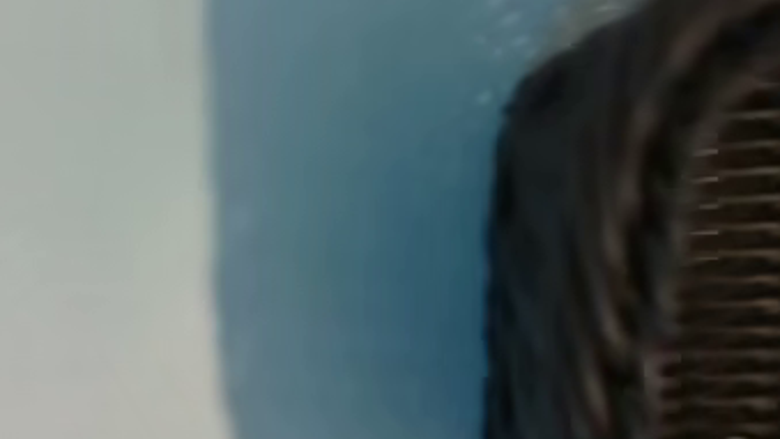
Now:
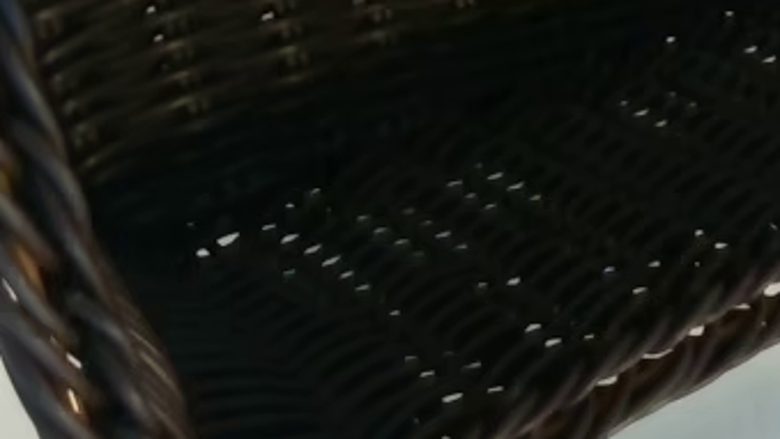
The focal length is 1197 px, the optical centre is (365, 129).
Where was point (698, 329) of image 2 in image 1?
out of view
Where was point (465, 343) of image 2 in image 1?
out of view
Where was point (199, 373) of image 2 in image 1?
out of view
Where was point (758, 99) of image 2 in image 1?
out of view
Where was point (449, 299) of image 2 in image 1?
out of view
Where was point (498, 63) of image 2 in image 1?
out of view
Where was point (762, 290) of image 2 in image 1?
out of view
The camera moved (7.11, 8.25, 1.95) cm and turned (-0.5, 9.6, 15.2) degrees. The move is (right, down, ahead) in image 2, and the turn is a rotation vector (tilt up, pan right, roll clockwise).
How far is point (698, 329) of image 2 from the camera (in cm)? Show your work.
In image 1: out of view, so can't triangulate
Depth by eye ≈ 21.3 cm
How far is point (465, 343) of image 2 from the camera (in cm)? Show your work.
In image 1: out of view, so can't triangulate
Depth by eye ≈ 20.8 cm
